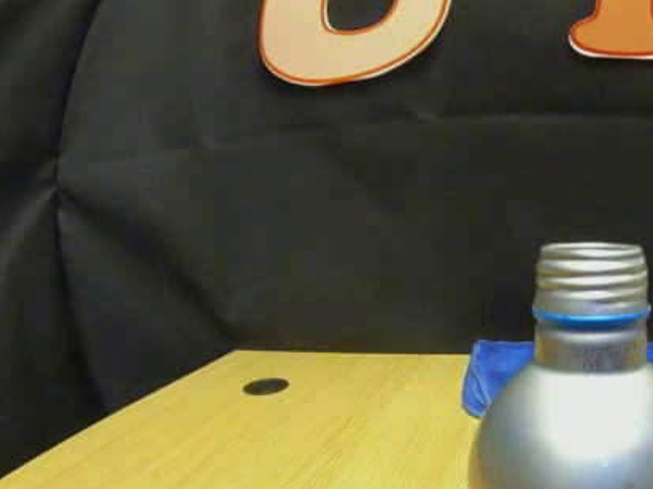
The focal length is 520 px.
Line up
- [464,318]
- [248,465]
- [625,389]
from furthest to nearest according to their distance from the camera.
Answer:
1. [464,318]
2. [248,465]
3. [625,389]

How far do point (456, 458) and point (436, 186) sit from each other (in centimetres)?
34.0

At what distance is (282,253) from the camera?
2.160ft

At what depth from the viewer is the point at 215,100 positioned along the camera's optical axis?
2.178 ft

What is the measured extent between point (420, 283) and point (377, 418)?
211 mm

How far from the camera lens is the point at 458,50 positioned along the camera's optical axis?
0.526 metres

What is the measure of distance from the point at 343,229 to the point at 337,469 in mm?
337

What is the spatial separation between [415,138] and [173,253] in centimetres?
37.5

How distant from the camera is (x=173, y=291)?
2.359ft

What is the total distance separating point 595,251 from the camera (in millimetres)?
97

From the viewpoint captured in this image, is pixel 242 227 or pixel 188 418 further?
pixel 242 227

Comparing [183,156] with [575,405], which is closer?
[575,405]

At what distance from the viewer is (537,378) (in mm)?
102

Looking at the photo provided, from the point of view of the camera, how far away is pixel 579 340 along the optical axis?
95 millimetres

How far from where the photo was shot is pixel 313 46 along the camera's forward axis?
604 millimetres

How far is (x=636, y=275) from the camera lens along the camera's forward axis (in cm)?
9.3

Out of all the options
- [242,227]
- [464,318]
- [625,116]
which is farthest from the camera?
[242,227]

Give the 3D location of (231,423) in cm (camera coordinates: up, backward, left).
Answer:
(-18.5, -47.1, 10.7)

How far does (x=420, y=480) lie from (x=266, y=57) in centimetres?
57.5

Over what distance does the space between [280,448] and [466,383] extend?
19.8 centimetres

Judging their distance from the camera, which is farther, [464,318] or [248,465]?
[464,318]

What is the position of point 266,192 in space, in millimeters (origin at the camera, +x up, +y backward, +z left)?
(74, -651, 81)

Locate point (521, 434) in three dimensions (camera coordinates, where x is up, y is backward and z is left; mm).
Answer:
(-46, -96, -40)
